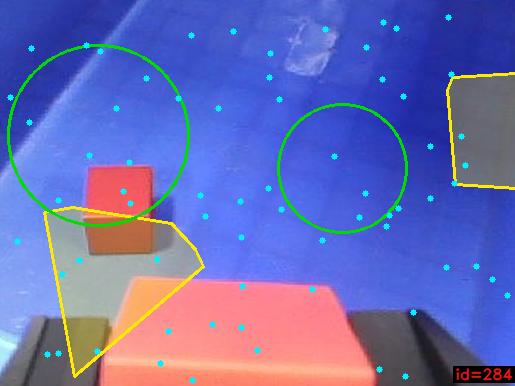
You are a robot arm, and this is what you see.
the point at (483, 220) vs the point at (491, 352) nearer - The point at (491, 352)
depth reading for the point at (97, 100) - 475 millimeters
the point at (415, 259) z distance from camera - 411 millimeters
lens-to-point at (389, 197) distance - 439 millimeters
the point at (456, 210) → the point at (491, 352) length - 113 millimeters
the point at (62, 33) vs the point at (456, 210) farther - The point at (62, 33)
